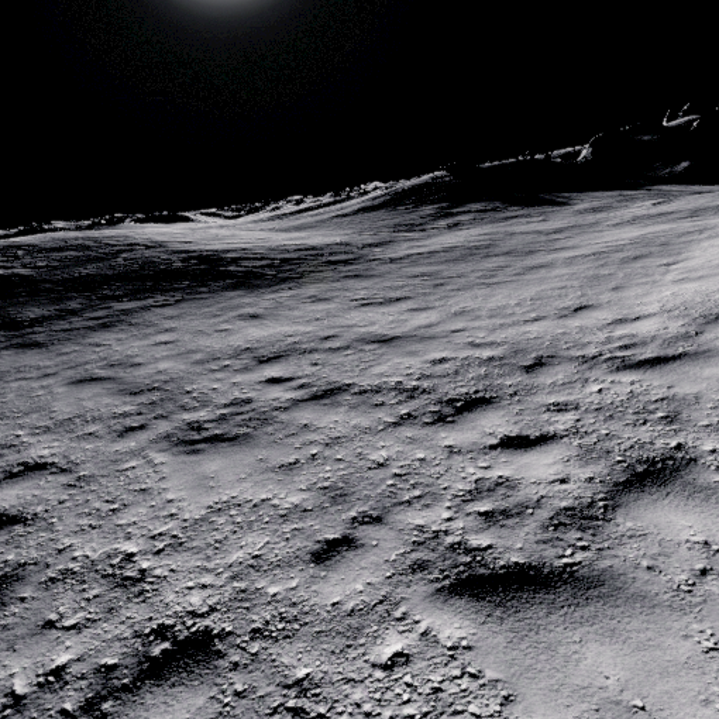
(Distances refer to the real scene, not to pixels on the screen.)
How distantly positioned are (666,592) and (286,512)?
295 centimetres

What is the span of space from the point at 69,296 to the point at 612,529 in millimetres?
16776

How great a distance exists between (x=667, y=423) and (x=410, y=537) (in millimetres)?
2918

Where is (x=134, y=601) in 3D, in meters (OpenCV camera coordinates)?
(-1.79, 1.92, 3.46)

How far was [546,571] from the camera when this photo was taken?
10.4 feet

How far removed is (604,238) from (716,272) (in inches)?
244

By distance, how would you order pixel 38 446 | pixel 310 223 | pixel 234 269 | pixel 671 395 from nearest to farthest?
pixel 671 395
pixel 38 446
pixel 234 269
pixel 310 223

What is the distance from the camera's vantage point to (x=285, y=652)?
2.91 metres

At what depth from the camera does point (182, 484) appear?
494cm

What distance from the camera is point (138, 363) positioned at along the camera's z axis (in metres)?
9.06

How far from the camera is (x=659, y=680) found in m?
2.39

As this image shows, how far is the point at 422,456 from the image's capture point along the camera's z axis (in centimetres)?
484

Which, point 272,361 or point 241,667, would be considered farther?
point 272,361

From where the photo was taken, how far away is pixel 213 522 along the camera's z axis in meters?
4.25

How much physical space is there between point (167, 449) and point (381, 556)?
349 cm

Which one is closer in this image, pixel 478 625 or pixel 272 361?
pixel 478 625

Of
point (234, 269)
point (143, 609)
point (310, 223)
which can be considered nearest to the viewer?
point (143, 609)

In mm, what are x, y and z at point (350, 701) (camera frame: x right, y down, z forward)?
(-60, 1968, 2552)

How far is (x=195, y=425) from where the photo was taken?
20.7 feet

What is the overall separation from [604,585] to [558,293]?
763 centimetres

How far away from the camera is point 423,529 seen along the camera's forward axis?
150 inches

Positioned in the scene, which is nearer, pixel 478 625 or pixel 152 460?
pixel 478 625

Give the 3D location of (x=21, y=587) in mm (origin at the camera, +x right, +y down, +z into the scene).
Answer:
(-2952, 1985, 3756)
